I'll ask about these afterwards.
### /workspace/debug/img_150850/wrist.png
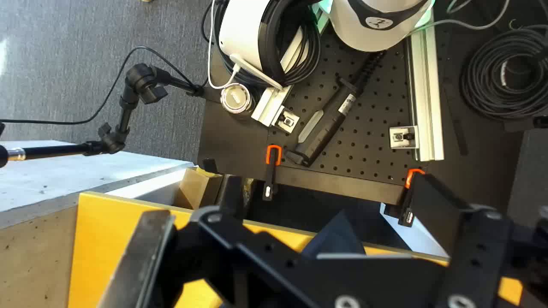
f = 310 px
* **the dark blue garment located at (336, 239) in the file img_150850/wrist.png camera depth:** 0.611 meters
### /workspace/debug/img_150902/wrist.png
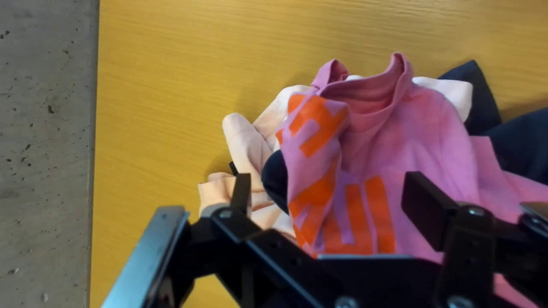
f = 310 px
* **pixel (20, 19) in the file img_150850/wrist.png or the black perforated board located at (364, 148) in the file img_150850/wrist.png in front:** the black perforated board located at (364, 148) in the file img_150850/wrist.png
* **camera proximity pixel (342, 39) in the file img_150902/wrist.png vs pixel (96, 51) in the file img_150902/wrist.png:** pixel (342, 39) in the file img_150902/wrist.png
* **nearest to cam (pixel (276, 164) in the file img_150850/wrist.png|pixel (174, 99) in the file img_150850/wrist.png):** pixel (276, 164) in the file img_150850/wrist.png
